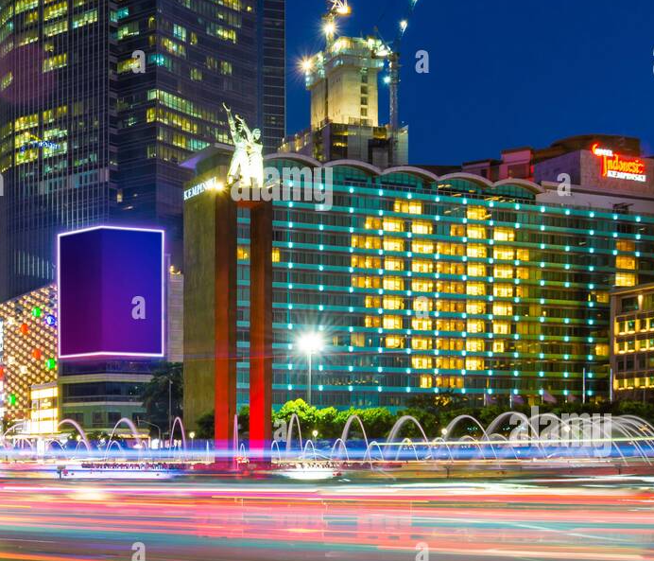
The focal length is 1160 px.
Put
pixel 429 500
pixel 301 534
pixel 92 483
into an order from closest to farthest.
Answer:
pixel 301 534 → pixel 429 500 → pixel 92 483

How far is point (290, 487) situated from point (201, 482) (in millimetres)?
6856

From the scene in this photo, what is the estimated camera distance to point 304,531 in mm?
29693

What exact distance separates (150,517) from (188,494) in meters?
9.56

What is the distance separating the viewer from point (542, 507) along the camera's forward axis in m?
35.6

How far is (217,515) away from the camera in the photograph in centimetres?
3442

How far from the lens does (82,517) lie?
33888 millimetres

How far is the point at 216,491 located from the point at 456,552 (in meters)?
22.2

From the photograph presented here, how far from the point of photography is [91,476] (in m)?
57.3

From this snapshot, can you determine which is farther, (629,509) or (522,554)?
(629,509)

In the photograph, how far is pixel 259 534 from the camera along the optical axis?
95.6ft

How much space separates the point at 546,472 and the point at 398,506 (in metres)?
19.3

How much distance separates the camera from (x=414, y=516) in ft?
110

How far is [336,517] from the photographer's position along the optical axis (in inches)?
1323

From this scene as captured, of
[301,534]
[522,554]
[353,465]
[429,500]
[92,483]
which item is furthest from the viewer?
[353,465]

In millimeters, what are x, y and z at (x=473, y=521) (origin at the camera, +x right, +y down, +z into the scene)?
(3899, 6450, 31564)

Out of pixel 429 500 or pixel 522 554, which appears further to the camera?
pixel 429 500

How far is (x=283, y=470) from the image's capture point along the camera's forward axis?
60250 millimetres

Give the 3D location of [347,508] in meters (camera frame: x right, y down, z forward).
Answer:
(0.62, 7.13, 36.74)

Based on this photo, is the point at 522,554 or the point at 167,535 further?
the point at 167,535

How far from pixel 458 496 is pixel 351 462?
28.3 meters

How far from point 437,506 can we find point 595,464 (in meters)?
30.6

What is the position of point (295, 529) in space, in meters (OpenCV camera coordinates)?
(-0.83, 6.41, 30.20)
